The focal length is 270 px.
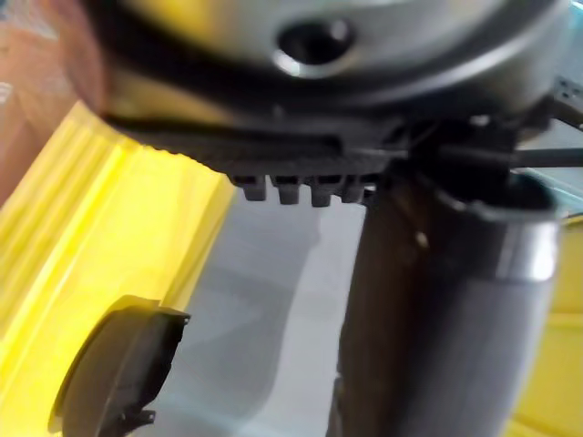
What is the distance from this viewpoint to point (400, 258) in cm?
5.0

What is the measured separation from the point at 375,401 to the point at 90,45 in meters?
0.08

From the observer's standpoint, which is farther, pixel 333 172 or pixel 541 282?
pixel 333 172

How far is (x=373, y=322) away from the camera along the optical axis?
2.27 inches

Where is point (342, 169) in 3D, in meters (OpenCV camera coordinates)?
(0.010, -0.015, 0.065)

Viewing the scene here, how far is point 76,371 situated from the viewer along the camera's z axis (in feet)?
0.83

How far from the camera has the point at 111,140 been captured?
21.8 cm

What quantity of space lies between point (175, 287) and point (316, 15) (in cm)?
49.9

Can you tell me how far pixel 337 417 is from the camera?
70 millimetres

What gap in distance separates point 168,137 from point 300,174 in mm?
35

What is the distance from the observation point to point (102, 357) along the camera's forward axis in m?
0.26

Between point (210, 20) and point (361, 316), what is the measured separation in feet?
0.20

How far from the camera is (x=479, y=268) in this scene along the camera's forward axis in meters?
0.04

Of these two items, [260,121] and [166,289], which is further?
[166,289]

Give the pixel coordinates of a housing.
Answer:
[118, 374]

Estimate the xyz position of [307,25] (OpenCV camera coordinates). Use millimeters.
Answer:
(1, -31, 40)

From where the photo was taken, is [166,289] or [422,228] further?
[166,289]

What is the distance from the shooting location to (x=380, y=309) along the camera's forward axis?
5.5cm
